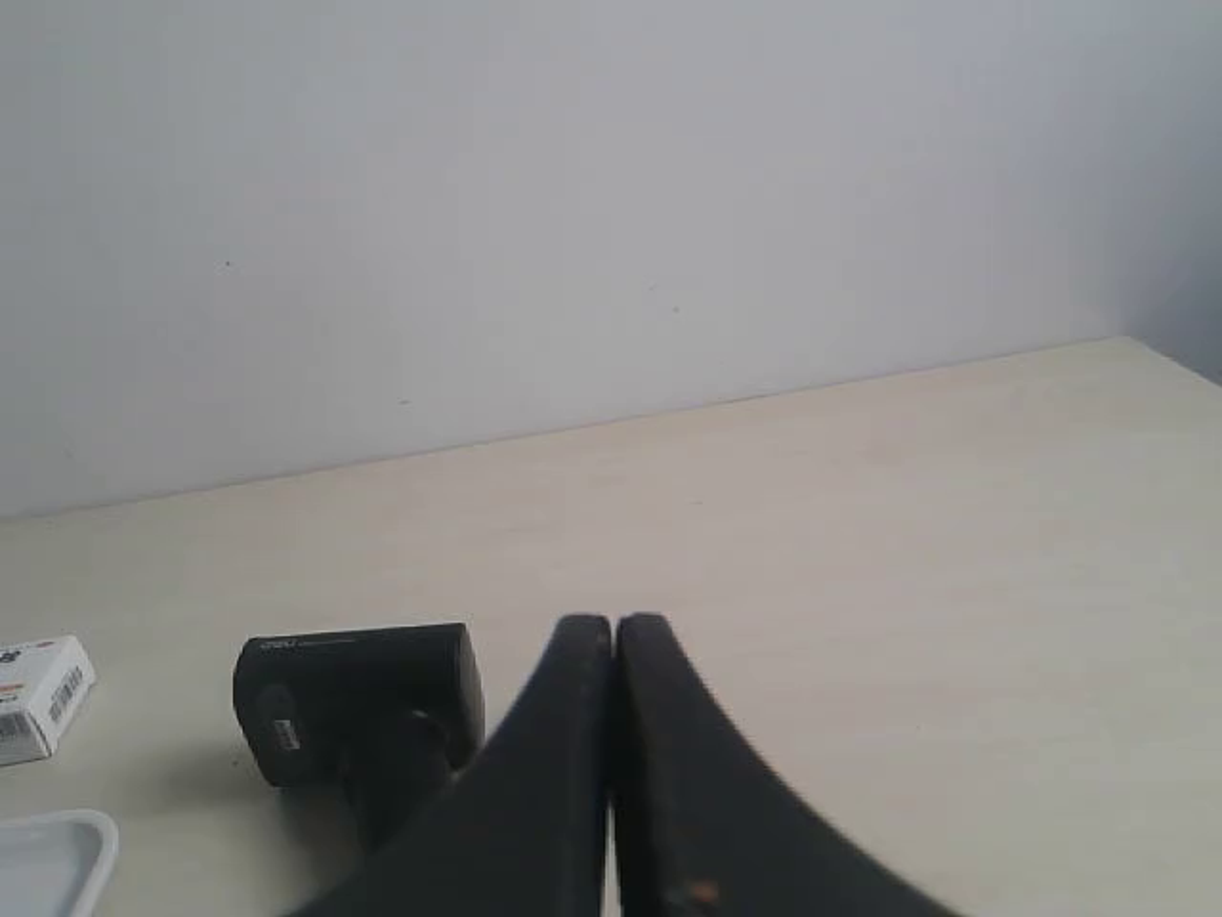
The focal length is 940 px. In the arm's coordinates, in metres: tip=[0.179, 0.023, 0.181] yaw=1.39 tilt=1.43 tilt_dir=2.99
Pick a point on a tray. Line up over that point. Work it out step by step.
Tray: at (48, 851)
Where the gripper would land: below the image
Gap right in the image ≈ -0.271 m
Gap up in the image ≈ 0.175 m
Image right, in the arm's axes = (cos(yaw), sin(yaw)) = (cos(1.39), sin(1.39)) = (0.180, 0.984)
Image up, in the arm's axes = (-sin(yaw), cos(yaw)) = (-0.984, 0.180)
Move = gap right × image right + gap up × image up = -0.271 × (0.180, 0.984) + 0.175 × (-0.984, 0.180) = (-0.221, -0.235) m
Target = tip + move = (0.179, 0.023) + (-0.221, -0.235) = (-0.042, -0.212) m
Length of the move = √((-0.221)² + (-0.235)²) = 0.323 m
Lined up to begin with (within 0.02 m)? 0.323 ≥ 0.02, so no
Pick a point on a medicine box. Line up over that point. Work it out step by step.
Medicine box: at (42, 698)
Where the gripper would land: below the image
Gap right in the image ≈ -0.301 m
Gap up in the image ≈ 0.246 m
Image right, in the arm's axes = (cos(yaw), sin(yaw)) = (cos(1.39), sin(1.39)) = (0.180, 0.984)
Image up, in the arm's axes = (-sin(yaw), cos(yaw)) = (-0.984, 0.180)
Move = gap right × image right + gap up × image up = -0.301 × (0.180, 0.984) + 0.246 × (-0.984, 0.180) = (-0.296, -0.252) m
Target = tip + move = (0.179, 0.023) + (-0.296, -0.252) = (-0.117, -0.229) m
Length of the move = √((-0.296)² + (-0.252)²) = 0.389 m
Lined up to begin with (within 0.02 m)? 0.389 ≥ 0.02, so no
